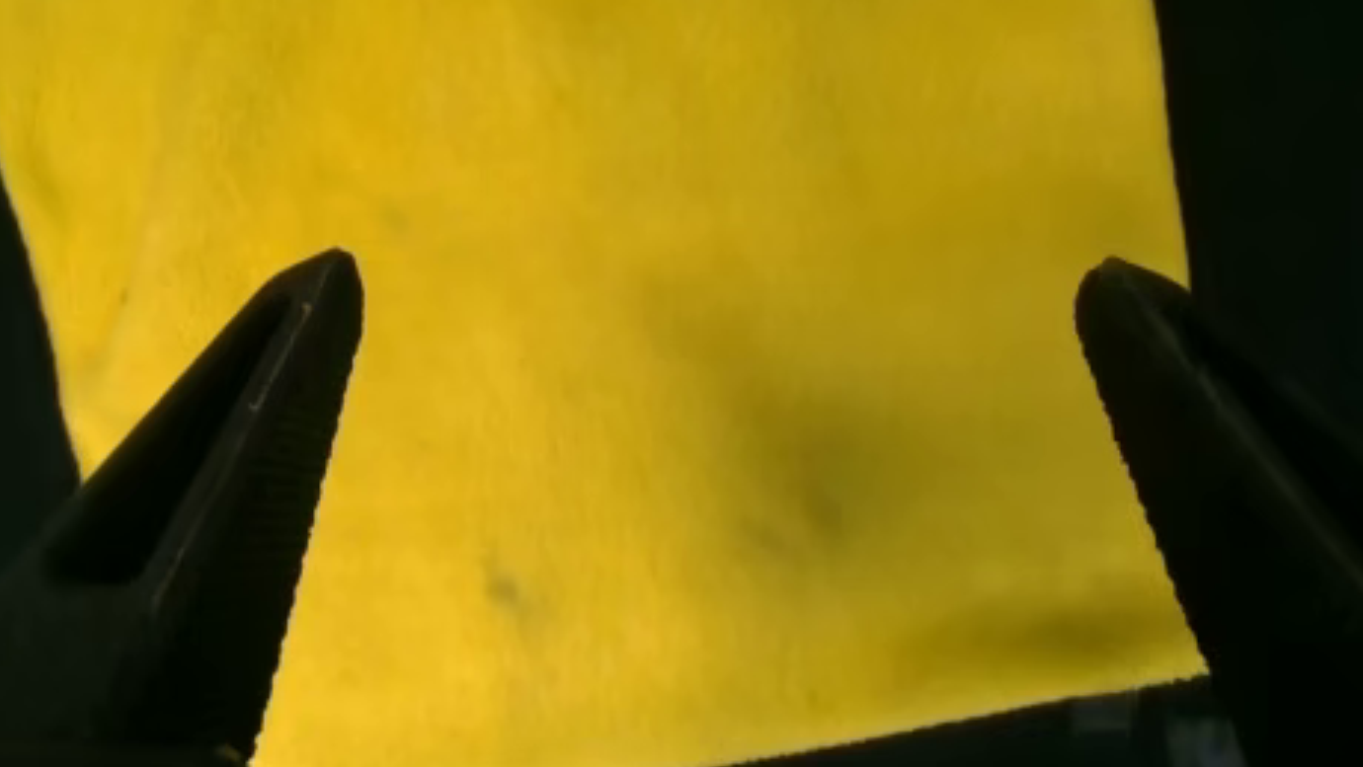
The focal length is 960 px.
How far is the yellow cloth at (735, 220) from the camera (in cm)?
23.8
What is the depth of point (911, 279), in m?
0.233
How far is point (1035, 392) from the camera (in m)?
0.236
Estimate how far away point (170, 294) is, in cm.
23.9
